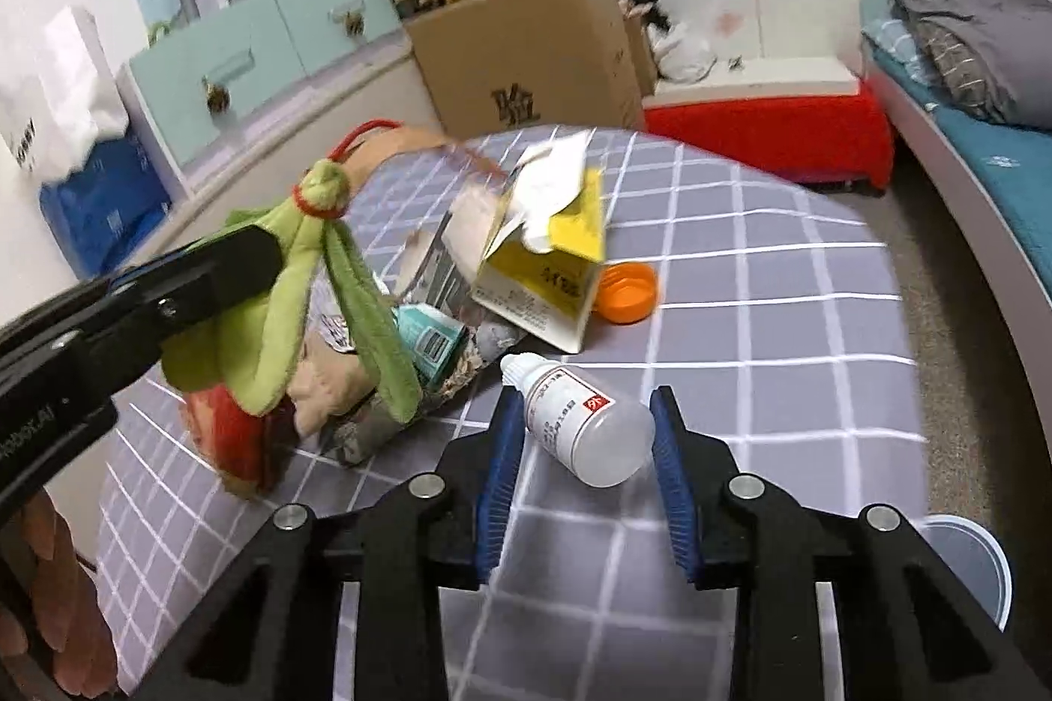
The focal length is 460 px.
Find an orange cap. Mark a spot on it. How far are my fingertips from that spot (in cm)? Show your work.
Where the fingertips would meet: pixel (591, 412), depth ≈ 12.9 cm
Orange cap: pixel (627, 292), depth ≈ 20.4 cm
Forward = object depth − fingertip depth = 20.4 − 12.9 = 7.5 cm
Right of the fingertips ≈ 1.6 cm
Down from the fingertips ≈ -3.3 cm
Distance = √(forward² + right² + down²) = √(7.5² + 1.6² + (-3.3)²) = 8.3 cm
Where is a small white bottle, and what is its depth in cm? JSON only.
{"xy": [585, 423], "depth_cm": 10.2}
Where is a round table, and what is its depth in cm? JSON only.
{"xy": [773, 288], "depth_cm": 19.4}
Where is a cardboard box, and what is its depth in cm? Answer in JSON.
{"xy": [526, 55], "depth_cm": 92.9}
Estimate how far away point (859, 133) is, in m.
1.167
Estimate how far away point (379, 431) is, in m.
0.181
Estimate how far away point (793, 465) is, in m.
0.134
